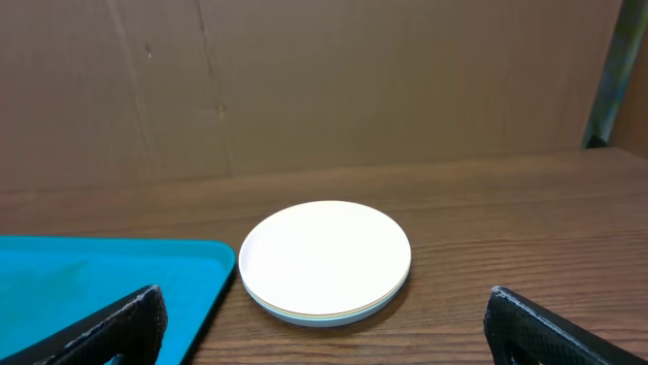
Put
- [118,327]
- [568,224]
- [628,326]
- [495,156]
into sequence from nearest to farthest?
[118,327]
[628,326]
[568,224]
[495,156]

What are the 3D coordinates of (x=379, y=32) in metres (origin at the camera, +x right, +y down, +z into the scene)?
(0.091, -0.245, 0.542)

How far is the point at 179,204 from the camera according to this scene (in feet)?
1.82

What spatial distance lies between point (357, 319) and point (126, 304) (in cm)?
25.5

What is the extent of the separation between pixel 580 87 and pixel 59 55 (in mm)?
896

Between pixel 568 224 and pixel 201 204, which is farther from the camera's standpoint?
pixel 201 204

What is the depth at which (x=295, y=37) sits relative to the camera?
0.55 m

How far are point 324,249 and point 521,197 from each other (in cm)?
30.6

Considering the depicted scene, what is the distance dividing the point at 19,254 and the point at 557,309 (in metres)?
0.65

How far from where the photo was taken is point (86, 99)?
589mm

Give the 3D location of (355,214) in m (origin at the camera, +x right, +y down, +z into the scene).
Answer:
(0.041, 0.041, 0.429)

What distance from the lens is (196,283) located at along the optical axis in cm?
37.2

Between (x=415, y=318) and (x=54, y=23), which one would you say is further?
(x=54, y=23)

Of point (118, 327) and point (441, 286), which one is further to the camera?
point (441, 286)

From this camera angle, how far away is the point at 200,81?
0.58m

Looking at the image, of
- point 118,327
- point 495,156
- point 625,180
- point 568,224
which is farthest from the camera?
point 495,156

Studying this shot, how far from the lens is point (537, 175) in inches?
21.20

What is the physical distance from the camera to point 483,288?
1.093 feet

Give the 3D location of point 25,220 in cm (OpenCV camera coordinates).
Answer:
(-49.7, 6.2, 55.0)

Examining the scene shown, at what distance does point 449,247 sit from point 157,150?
536 millimetres

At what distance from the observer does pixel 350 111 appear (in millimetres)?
597

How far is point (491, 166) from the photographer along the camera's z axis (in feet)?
1.92

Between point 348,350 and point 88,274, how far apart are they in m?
0.33
